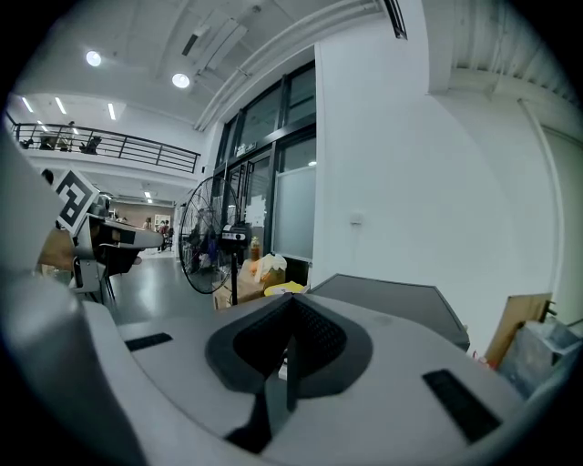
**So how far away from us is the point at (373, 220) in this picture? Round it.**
98 cm

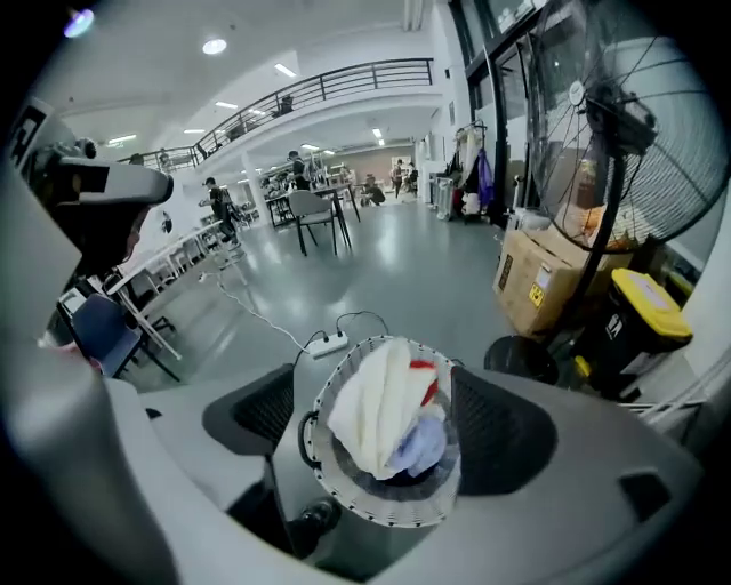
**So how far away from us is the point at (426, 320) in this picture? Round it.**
104 cm

